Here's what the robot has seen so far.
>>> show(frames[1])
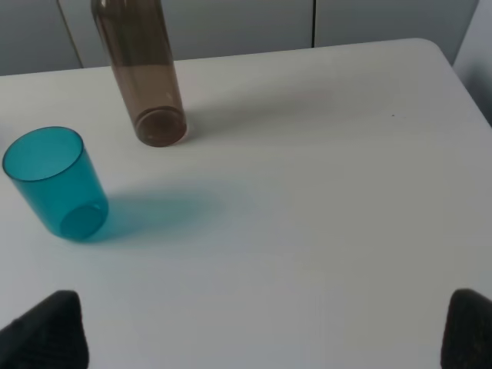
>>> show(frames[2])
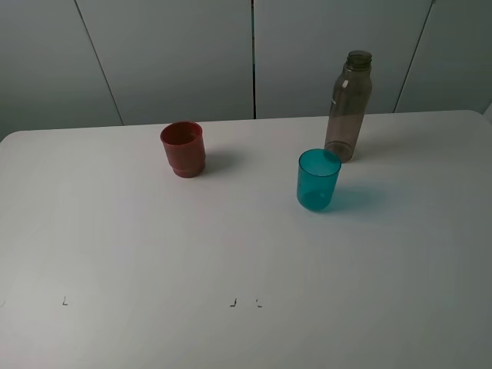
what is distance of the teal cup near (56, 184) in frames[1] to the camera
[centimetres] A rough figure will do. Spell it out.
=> thirty-nine centimetres
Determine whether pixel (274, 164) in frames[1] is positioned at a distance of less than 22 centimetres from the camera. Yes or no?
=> no
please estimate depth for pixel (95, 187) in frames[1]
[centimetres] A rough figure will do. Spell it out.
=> forty-four centimetres
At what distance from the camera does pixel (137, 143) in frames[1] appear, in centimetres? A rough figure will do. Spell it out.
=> fifty-three centimetres
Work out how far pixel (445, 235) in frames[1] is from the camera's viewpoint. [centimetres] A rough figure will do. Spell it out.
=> forty-four centimetres
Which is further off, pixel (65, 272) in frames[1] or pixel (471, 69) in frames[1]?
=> pixel (471, 69) in frames[1]
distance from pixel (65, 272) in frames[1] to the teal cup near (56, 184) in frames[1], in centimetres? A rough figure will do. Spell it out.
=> nine centimetres
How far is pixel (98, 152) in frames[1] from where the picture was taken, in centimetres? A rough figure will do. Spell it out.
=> fifty-three centimetres
